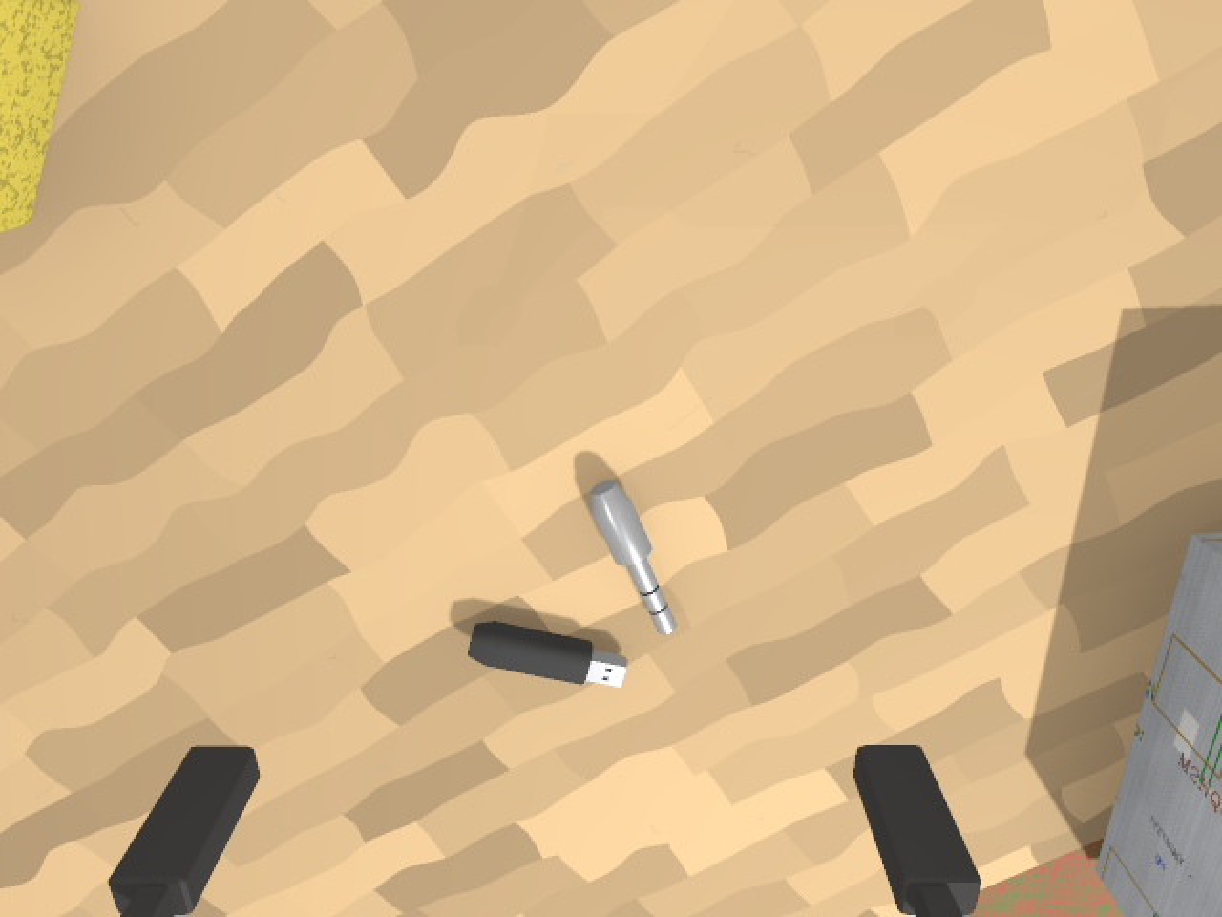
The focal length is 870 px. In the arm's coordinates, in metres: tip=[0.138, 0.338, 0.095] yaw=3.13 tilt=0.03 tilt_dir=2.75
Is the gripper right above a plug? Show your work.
Plug: at (631, 547)
Spot straight below the gripper: (569, 449)
Offset right in the picture ≈ 0.017 m
Offset up in the picture ≈ -0.026 m
Picture right, in the arm's axes = (cos(yaw), sin(yaw)) = (cos(3.13), sin(3.13)) = (-1.000, 0.012)
Picture up, in the arm's axes = (-sin(yaw), cos(yaw)) = (-0.012, -1.000)
Move = offset right × picture right + offset up × picture up = 0.017 × (-1.000, 0.012) + (-0.026) × (-0.012, -1.000) = (-0.017, 0.026) m
Goal = tip + move = (0.138, 0.338) + (-0.017, 0.026) = (0.121, 0.364) m
Length of the move = √((-0.017)² + 0.026²) = 0.031 m
Lined up (within 0.02 m)? 0.031 ≥ 0.02, so no
